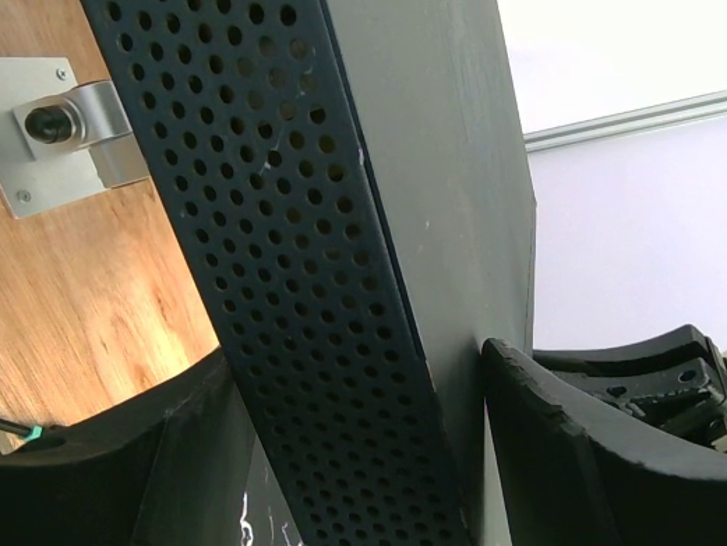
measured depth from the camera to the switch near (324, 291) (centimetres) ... 10
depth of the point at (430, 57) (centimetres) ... 15
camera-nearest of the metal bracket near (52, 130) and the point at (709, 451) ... point at (709, 451)
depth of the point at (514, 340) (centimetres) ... 21
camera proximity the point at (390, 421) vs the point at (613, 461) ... point at (613, 461)
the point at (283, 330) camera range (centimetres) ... 11
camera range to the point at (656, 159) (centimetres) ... 92
